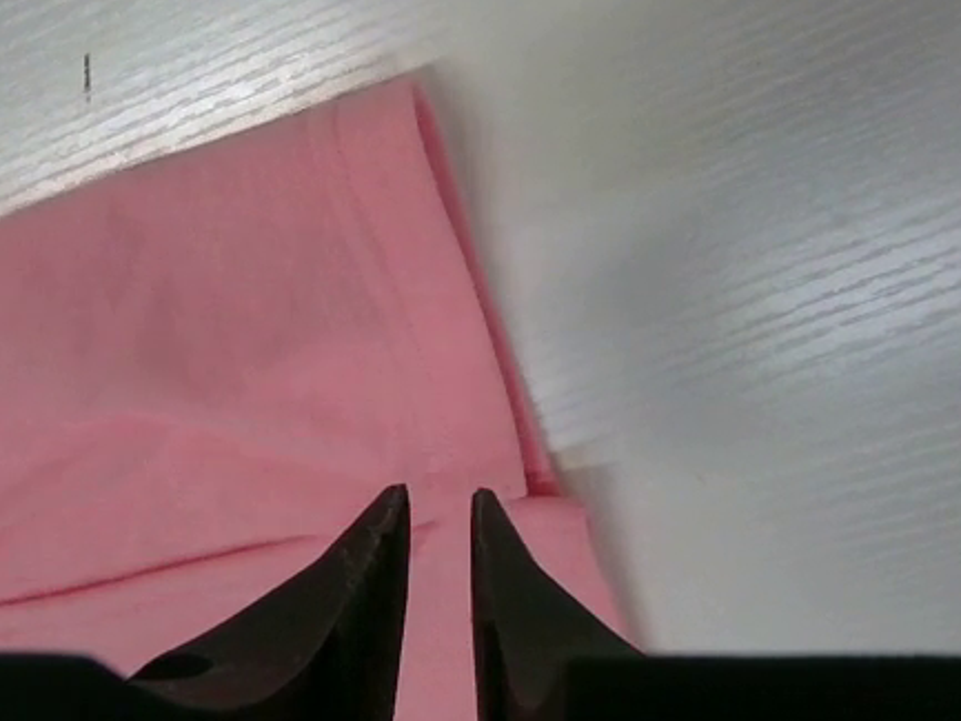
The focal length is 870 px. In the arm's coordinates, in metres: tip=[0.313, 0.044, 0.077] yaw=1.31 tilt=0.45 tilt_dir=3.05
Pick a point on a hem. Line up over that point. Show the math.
Hem: at (433, 291)
Where the gripper would land: (471, 364)
Error right in the picture: about -0.009 m
Error up in the picture: about 0.017 m
Picture right, in the arm's axes = (cos(yaw), sin(yaw)) = (cos(1.31), sin(1.31)) = (0.258, 0.966)
Picture up, in the arm's axes = (-sin(yaw), cos(yaw)) = (-0.966, 0.258)
Move = error right * picture right + error up * picture up = -0.009 * (0.258, 0.966) + 0.017 * (-0.966, 0.258) = (-0.019, -0.004) m
New position = tip + move = (0.313, 0.044) + (-0.019, -0.004) = (0.294, 0.040) m
Distance to move = sqrt((-0.019)^2 + (-0.004)^2) = 0.019 m
Lined up before moving (within 0.02 m)? 0.019 < 0.02, so yes
